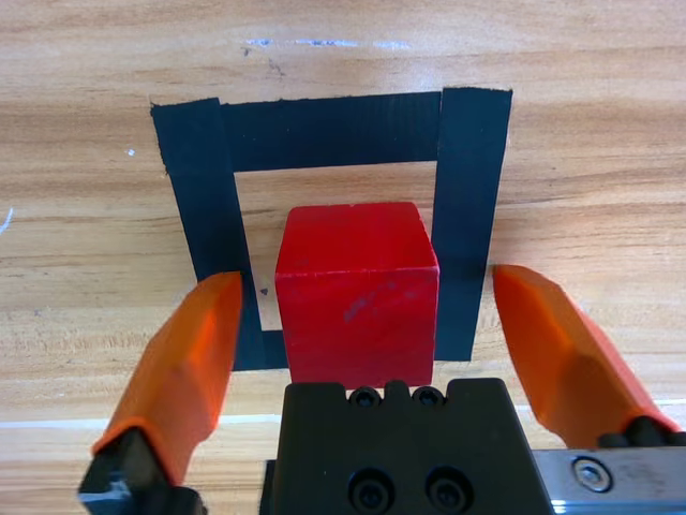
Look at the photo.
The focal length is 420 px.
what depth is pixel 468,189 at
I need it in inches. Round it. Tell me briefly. 5 inches or so.
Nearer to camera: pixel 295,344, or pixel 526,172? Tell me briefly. Pixel 295,344.
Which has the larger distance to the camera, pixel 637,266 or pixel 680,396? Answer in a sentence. That's pixel 680,396.
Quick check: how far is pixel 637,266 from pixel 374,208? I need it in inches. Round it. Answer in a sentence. The distance is about 4 inches.
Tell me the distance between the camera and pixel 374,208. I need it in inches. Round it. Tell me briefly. About 5 inches from the camera.
